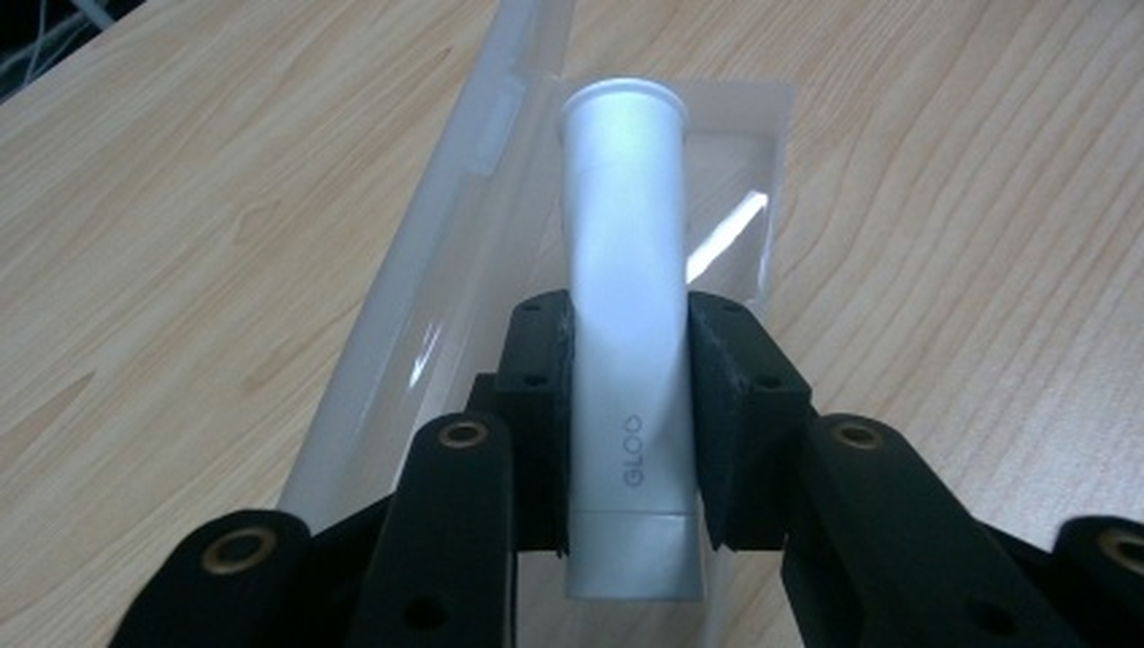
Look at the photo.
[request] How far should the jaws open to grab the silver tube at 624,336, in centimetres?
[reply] 1.8 cm wide.
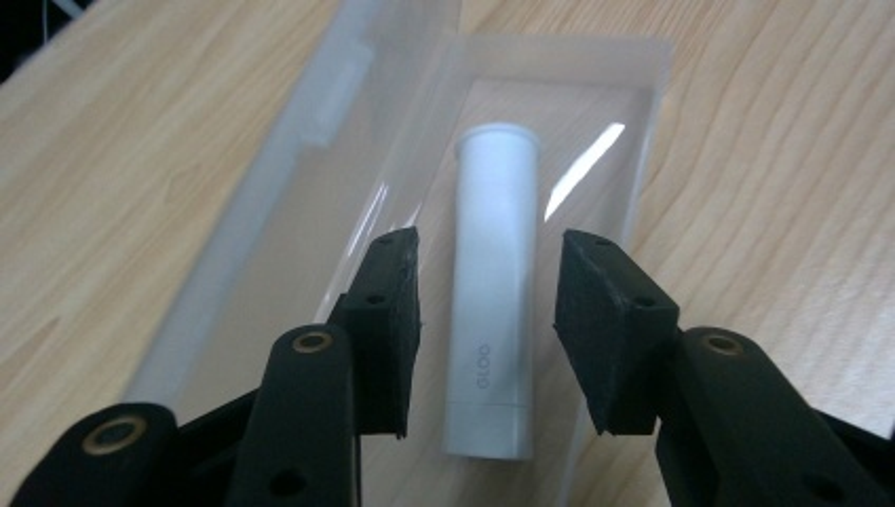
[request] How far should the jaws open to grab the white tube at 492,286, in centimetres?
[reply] 1.8 cm wide.
